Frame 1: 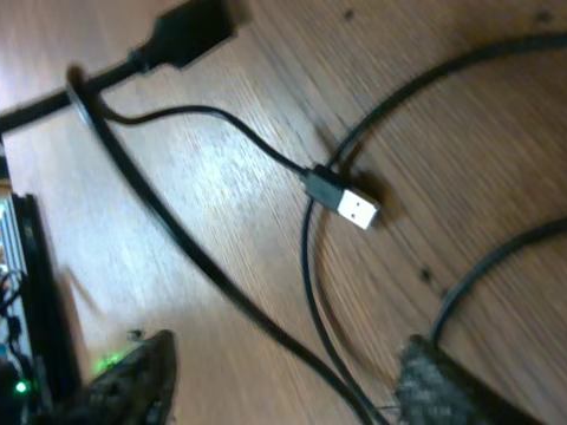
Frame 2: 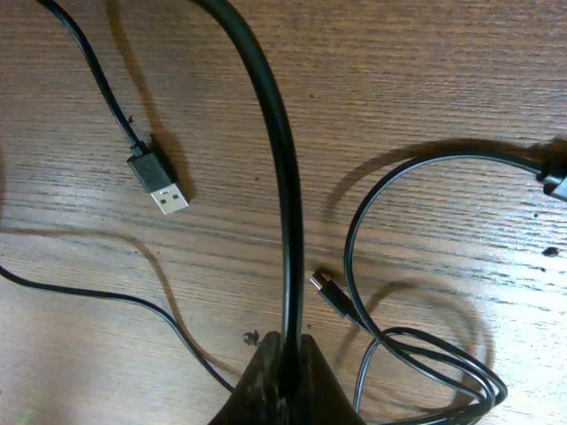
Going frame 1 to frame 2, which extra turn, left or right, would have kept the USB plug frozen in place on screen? left
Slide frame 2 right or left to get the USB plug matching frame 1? right
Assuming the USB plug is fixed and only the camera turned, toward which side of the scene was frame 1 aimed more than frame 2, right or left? left
